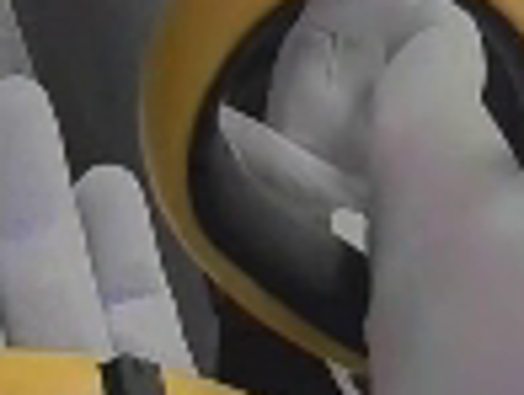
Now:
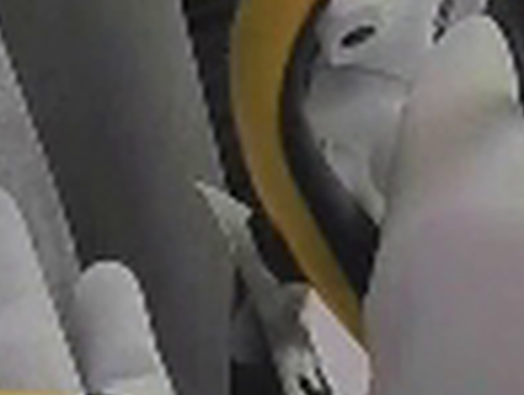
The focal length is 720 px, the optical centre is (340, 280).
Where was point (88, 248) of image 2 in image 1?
[67, 130]
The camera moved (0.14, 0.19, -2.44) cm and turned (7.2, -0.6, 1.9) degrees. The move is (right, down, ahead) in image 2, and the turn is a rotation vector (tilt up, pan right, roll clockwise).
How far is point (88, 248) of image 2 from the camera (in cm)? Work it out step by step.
In image 1: (67, 130)
Lens distortion: too large to triangulate
Depth by eye ≈ 36.7 cm
